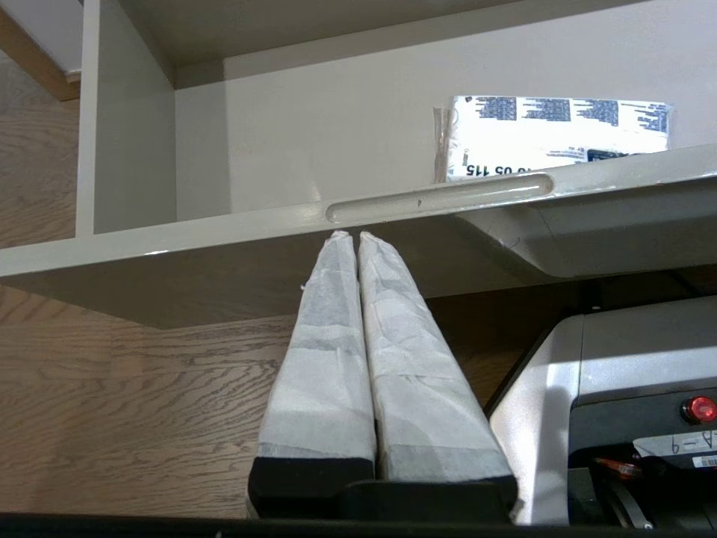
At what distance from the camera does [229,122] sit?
52.7 centimetres

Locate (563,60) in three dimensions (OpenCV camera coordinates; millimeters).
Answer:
(206, -211, 513)

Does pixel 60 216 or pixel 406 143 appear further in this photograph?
pixel 60 216

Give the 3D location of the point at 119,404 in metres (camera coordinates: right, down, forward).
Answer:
(-0.451, 0.255, 0.862)

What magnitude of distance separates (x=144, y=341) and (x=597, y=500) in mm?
760

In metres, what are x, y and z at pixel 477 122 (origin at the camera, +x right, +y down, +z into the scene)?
(0.110, -0.138, 0.471)

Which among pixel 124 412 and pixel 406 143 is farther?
pixel 124 412

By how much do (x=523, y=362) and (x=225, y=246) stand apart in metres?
0.465

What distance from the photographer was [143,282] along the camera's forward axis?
13.34 inches

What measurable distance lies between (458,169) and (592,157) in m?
0.114

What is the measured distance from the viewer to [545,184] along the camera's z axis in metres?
0.281

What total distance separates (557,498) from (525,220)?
0.406 meters

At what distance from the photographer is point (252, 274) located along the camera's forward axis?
13.73 inches

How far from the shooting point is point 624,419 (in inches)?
23.16

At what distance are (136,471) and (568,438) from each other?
0.715 meters

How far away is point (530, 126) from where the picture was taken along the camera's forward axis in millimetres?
462

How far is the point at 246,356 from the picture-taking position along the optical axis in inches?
34.08

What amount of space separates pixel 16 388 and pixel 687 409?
1.097 metres

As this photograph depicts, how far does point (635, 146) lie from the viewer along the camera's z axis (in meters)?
0.452

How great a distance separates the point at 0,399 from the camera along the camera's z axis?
885mm

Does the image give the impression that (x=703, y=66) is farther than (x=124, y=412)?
No
